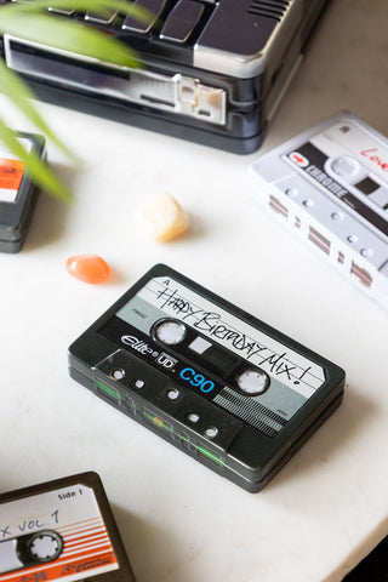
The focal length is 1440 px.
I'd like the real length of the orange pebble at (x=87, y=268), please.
about 2 cm
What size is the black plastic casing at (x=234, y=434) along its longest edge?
about 10 cm
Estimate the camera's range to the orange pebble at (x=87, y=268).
about 64 cm
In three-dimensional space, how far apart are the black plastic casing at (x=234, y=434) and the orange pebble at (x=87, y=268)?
about 11 cm
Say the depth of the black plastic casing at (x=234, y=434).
about 57 cm
